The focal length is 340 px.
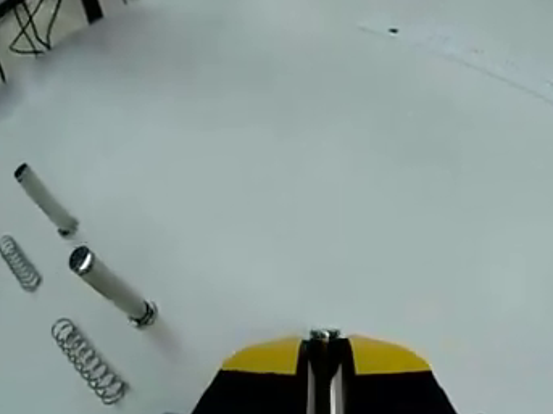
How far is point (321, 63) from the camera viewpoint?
286 mm

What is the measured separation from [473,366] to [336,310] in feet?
0.232

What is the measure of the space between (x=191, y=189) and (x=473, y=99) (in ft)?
0.753

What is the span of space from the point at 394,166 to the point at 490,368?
0.429ft

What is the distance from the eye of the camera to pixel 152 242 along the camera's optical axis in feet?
0.620

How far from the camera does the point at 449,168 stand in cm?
19.6

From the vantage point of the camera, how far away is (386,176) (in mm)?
198

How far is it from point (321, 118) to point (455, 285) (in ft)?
0.482

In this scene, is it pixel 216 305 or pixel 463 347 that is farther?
pixel 216 305

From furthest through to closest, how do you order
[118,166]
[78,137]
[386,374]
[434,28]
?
[434,28] > [78,137] > [118,166] > [386,374]

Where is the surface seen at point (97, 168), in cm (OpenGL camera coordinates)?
(-13.7, 2.8, -23.5)

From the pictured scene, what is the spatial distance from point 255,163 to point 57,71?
1.224 ft

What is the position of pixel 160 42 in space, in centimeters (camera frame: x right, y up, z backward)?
(-14.5, 19.6, -36.5)

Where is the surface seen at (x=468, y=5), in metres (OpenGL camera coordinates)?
(0.274, 0.295, -0.378)

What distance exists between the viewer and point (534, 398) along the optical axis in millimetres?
106

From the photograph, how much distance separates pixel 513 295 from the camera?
140 millimetres

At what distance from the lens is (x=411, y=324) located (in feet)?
0.466

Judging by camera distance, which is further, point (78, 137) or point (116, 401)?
point (78, 137)

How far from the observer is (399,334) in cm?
14.1

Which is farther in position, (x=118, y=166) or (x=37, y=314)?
(x=118, y=166)

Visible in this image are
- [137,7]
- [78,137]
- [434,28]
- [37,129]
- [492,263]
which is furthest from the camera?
[137,7]

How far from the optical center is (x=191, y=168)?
0.728ft

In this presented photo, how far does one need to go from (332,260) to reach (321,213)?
30mm
